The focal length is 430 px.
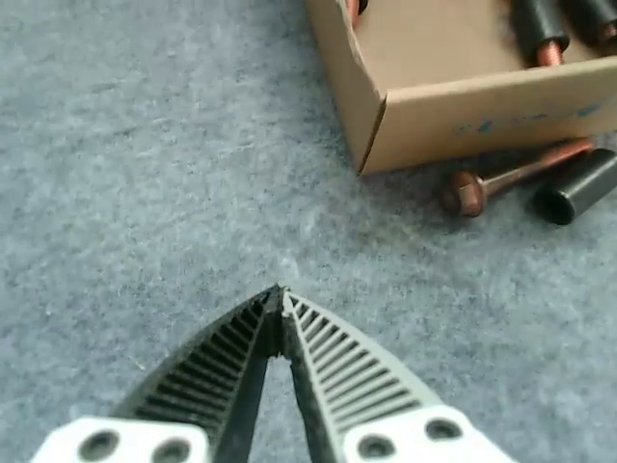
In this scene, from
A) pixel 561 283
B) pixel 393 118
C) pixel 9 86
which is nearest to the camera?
pixel 393 118

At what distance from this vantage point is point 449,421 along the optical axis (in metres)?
0.08

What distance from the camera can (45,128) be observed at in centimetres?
18.8

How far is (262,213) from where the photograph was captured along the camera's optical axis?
17.7cm

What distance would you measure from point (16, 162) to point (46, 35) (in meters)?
0.07

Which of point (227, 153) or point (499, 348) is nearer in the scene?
point (499, 348)

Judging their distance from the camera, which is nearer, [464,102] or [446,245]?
[464,102]

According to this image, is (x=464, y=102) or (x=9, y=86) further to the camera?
(x=9, y=86)

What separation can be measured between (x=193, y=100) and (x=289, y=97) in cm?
4.3

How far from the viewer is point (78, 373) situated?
0.498ft

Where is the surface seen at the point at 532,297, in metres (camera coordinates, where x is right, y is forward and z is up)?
(0.086, 0.168, -0.025)

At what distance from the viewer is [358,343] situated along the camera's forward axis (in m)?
0.10

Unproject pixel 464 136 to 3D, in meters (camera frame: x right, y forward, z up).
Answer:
(0.061, 0.172, 0.037)

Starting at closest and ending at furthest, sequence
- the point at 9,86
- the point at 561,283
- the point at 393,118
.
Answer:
1. the point at 393,118
2. the point at 561,283
3. the point at 9,86

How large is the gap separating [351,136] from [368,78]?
4.0cm

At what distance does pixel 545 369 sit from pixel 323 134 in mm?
127

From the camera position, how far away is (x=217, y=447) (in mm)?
74

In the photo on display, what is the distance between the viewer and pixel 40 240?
16.9cm

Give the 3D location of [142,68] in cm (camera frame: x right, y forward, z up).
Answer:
(-7.7, 20.2, 7.6)

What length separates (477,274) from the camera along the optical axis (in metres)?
0.17

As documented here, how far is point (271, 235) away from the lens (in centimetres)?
17.3

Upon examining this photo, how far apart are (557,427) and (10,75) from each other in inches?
10.51

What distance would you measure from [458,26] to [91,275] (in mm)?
203
